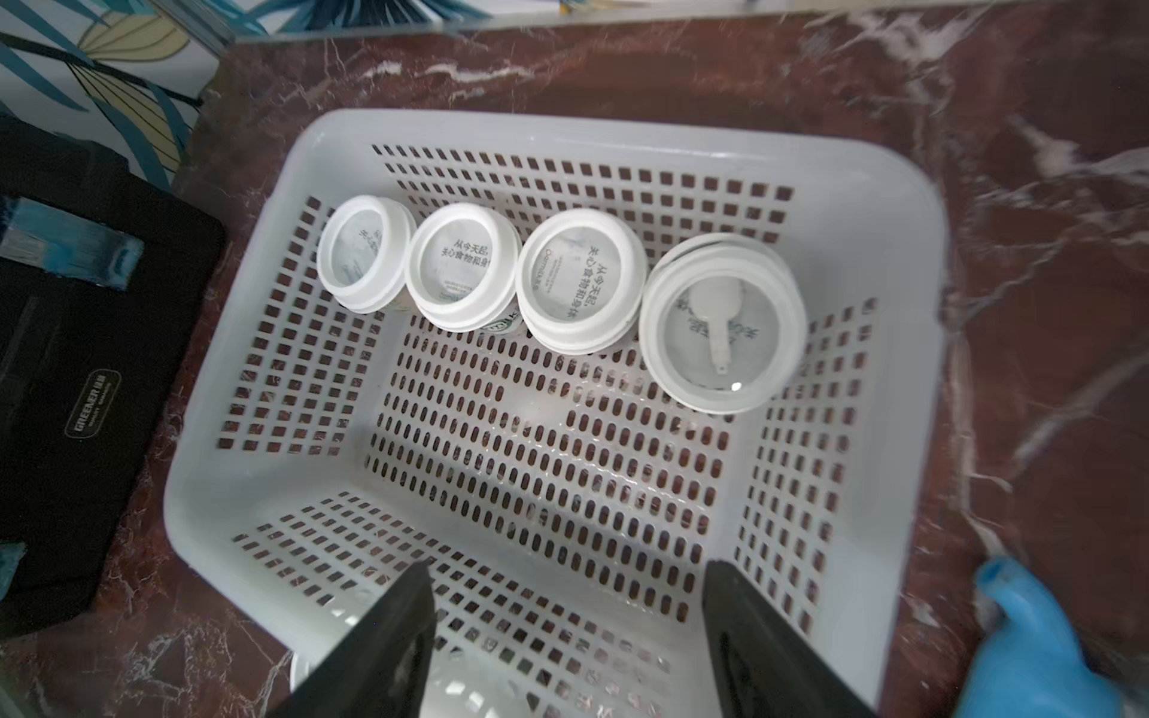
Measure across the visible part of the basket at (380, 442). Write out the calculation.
True size ≈ 36.4 cm
Edge pixels: (195, 388), (926, 445)
Apparent size = √((926 − 195)² + (445 − 388)²) = 733 px
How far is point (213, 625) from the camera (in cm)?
34.5
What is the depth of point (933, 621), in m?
0.203
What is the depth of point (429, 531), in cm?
28.3
